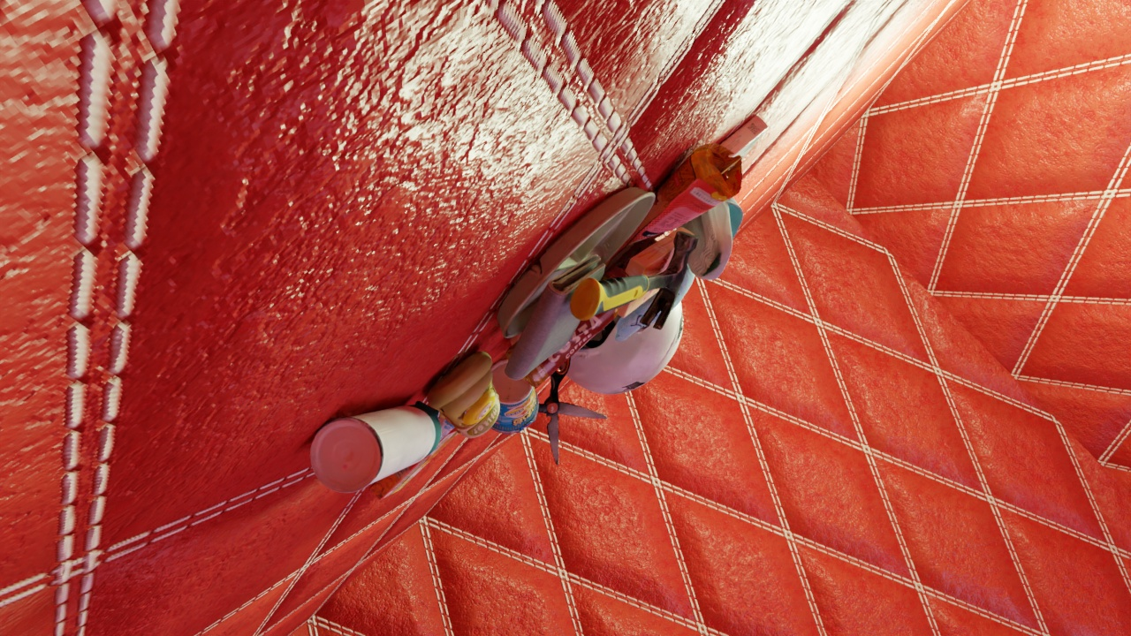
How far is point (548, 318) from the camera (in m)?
0.847
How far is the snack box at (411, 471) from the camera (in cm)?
128.7
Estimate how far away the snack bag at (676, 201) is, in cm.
104.3
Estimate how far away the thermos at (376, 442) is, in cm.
82.0
